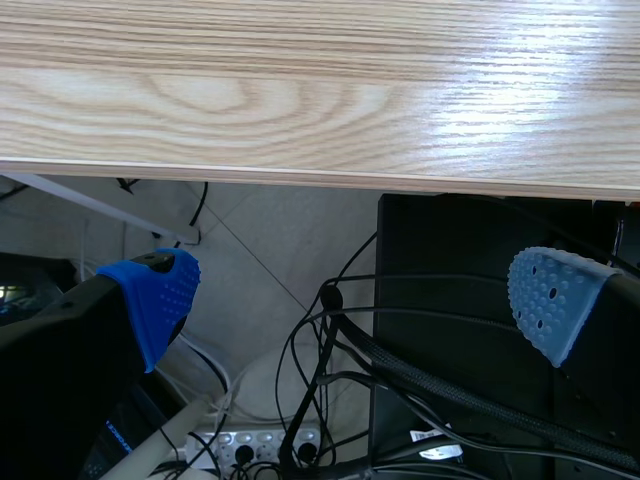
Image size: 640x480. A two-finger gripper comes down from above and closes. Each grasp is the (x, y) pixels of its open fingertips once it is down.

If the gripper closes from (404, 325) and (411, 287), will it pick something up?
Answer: No

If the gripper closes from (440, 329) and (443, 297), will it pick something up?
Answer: Yes

